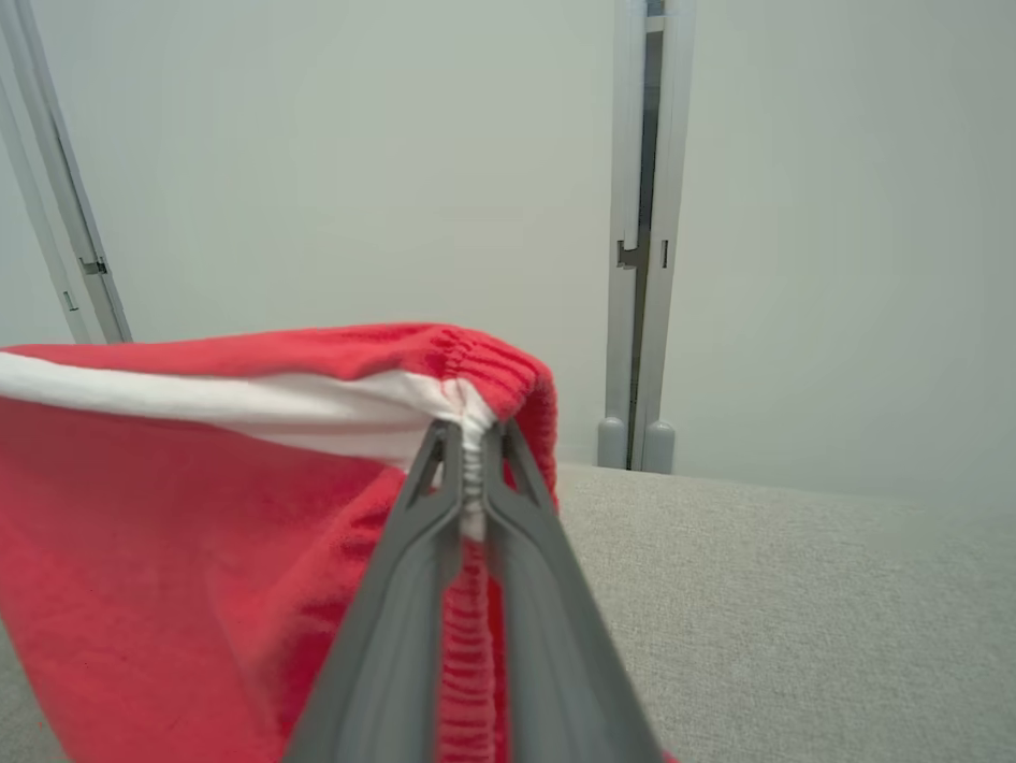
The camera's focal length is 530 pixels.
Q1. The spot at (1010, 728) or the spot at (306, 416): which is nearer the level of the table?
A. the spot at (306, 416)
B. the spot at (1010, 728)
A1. B.

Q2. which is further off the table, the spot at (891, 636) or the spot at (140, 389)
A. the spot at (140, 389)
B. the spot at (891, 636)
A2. A.

